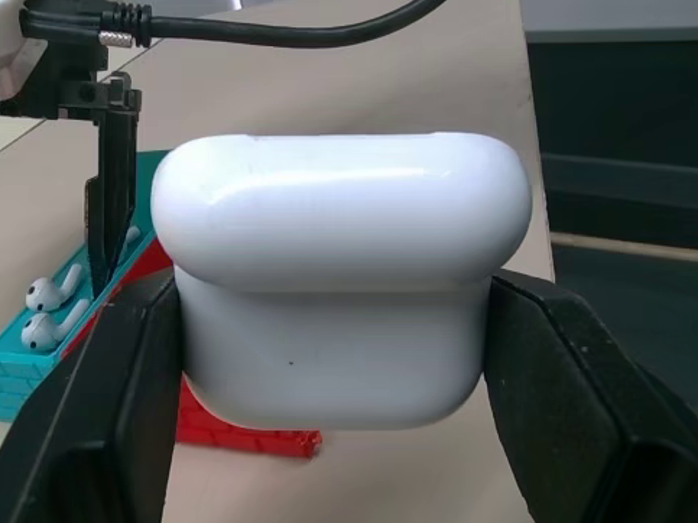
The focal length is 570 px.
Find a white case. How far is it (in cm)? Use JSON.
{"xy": [340, 276], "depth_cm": 7.2}
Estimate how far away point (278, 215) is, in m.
0.069
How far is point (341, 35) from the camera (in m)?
0.143
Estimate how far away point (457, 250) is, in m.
0.069
